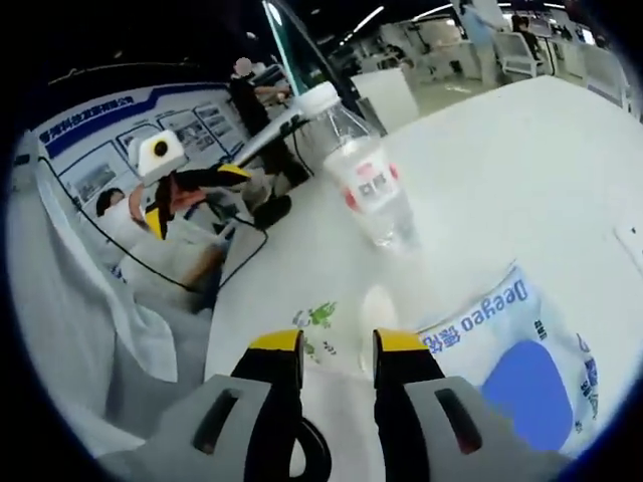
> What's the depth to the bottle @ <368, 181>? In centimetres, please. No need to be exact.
17 centimetres
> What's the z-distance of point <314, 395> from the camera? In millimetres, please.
155 millimetres
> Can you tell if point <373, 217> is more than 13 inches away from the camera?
nope
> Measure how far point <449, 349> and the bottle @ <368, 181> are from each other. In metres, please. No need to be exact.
0.15 metres
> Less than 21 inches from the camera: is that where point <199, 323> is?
yep
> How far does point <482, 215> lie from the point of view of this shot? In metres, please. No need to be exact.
0.19 metres
